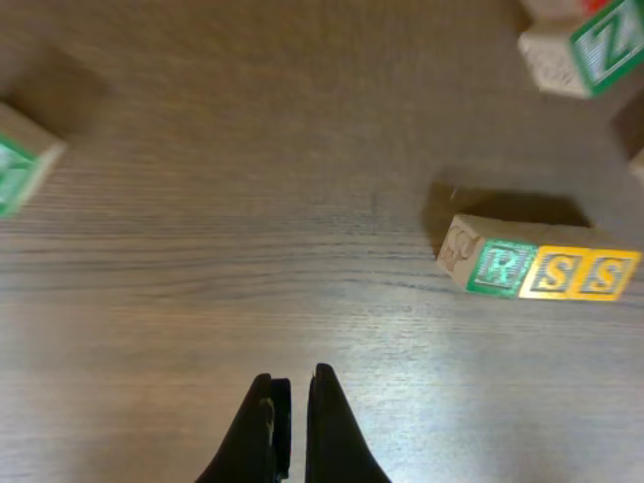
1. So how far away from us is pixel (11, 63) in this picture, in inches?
~6.4 in
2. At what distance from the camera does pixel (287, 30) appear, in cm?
~18.3 cm
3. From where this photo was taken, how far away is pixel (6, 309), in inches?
~8.1 in
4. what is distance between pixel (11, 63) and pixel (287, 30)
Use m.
~0.113 m
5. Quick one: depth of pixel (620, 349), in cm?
~31.9 cm
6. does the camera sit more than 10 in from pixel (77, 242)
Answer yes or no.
No
